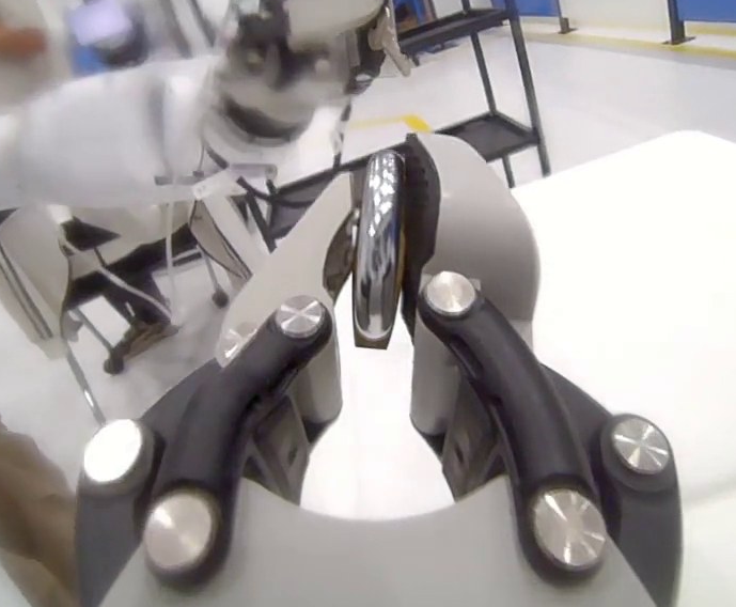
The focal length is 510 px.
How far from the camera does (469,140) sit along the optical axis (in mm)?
1431

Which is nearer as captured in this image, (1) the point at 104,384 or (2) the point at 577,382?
(2) the point at 577,382

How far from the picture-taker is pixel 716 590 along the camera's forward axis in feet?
0.873

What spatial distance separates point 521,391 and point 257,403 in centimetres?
3.9

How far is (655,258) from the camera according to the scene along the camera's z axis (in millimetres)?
462

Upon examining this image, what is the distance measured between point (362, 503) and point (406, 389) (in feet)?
0.325

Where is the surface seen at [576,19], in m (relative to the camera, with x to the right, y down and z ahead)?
(1.574, -2.097, 3.437)

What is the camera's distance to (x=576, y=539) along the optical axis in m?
0.066

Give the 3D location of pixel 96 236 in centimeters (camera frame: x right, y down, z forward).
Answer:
(-67.2, -16.2, 128.6)

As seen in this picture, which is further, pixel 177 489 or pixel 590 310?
pixel 590 310

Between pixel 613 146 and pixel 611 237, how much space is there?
183.5 cm

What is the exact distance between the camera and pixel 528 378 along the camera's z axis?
3.12 inches

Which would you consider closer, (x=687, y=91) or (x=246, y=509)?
(x=246, y=509)

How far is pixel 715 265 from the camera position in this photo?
42.6cm

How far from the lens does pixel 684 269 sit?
43.6 cm

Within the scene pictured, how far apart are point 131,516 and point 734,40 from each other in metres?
3.240

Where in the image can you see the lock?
(376,257)

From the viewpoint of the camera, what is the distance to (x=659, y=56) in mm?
2618
